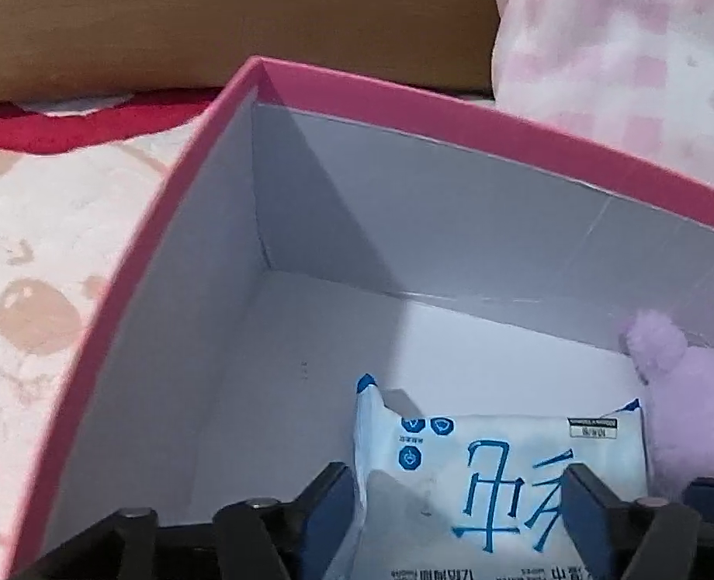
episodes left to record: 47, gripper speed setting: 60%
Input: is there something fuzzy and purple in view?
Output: Yes, at the right edge.
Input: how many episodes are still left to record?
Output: 47 episodes
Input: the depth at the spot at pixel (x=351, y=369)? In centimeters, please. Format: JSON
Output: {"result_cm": 23.1}
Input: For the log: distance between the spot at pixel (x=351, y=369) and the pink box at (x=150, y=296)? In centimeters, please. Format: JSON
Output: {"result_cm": 10.9}
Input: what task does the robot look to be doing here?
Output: It seems to be picking up a packet from the box or placing it there.
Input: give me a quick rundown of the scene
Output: An open box with a pink rim and pale inner walls sits on a patterned fabric surface. Inside are a white packet with blue markings and, at the right, a fuzzy light purple item. Dark gripper fingers show along the bottom edge, with a brown surface and pink checked fabric behind the box.
